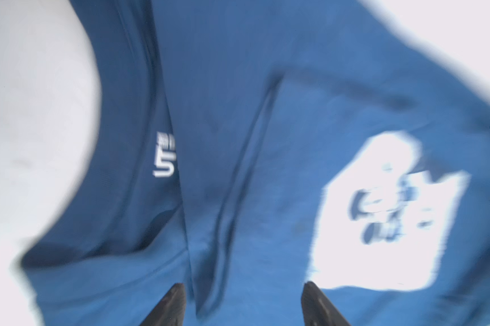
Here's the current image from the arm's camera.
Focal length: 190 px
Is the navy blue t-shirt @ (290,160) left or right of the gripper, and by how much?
For the navy blue t-shirt: 4.8 cm to the right.

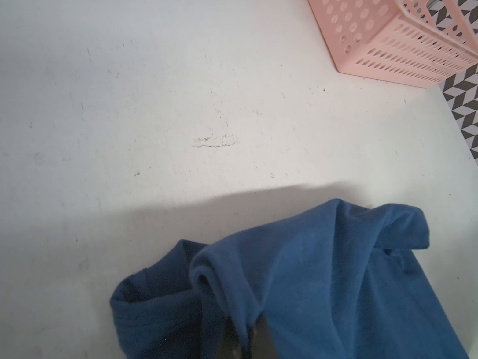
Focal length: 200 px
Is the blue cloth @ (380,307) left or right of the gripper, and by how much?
For the blue cloth: 11.4 cm to the right.

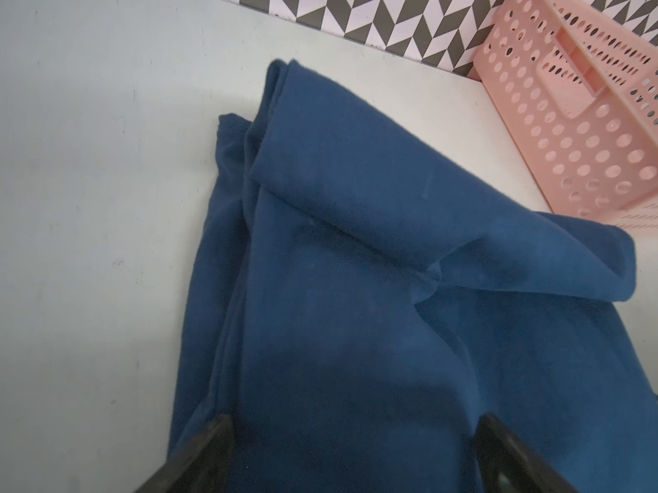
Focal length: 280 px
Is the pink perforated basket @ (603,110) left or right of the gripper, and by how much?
For the pink perforated basket: 22.5 cm to the right.

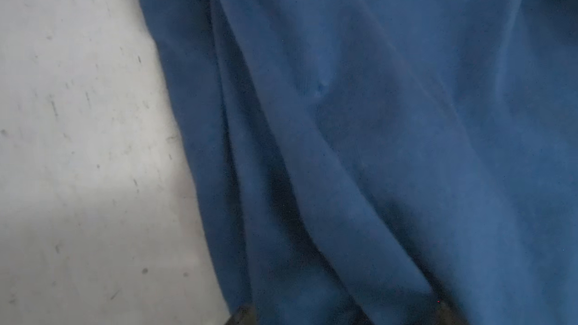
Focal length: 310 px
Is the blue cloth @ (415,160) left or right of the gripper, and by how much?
For the blue cloth: 2.9 cm to the right.

